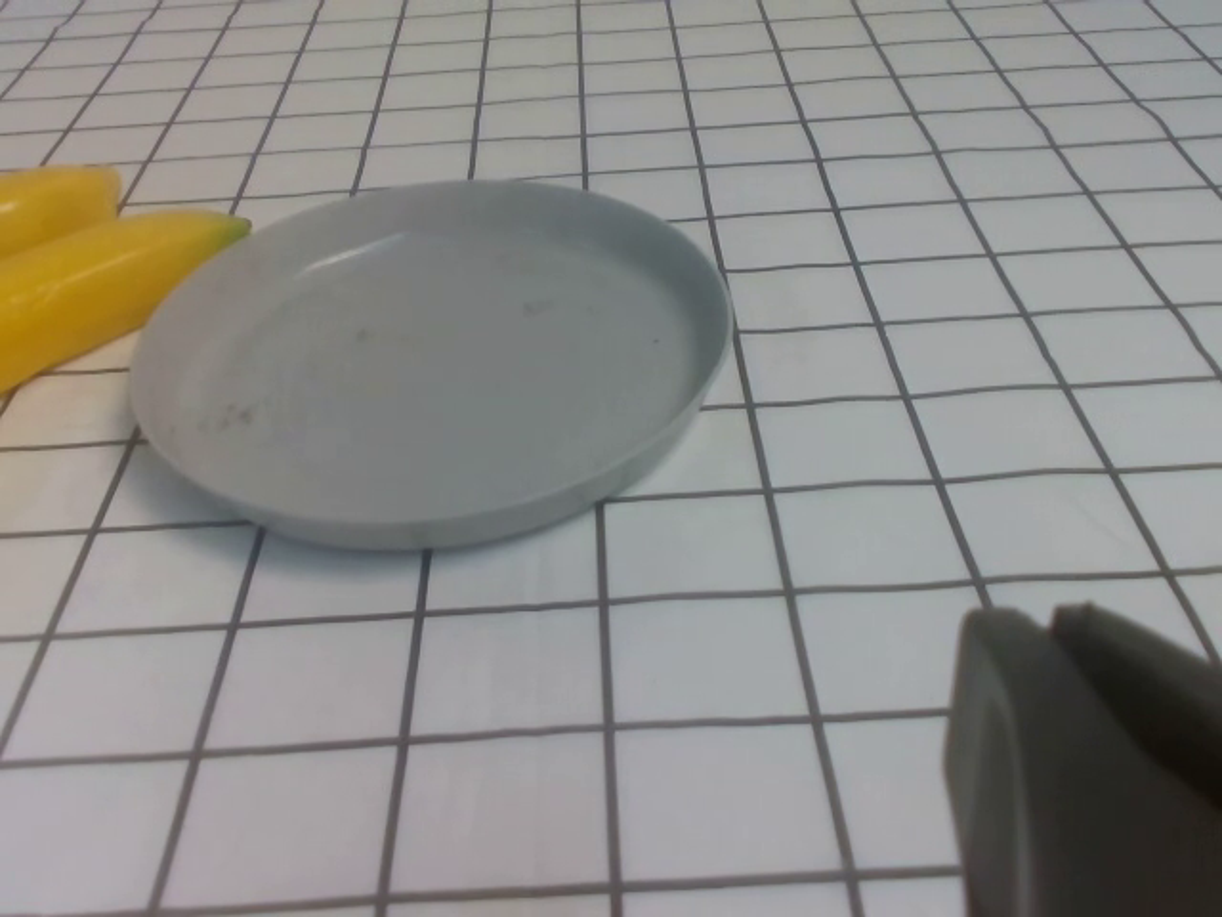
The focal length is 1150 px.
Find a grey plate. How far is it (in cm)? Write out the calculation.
Position in the image: (430, 352)
Edge pixels: (132, 365), (722, 365)
Size in pixels = 722 − 132 = 590 px
True size ≈ 18.6 cm
Distance from the camera = focal length × true size ÷ size in pixels = 1150 × 18.6 ÷ 590 = 36.3 cm
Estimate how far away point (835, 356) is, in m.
0.383
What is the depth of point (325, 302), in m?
0.421
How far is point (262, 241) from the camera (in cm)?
42.2
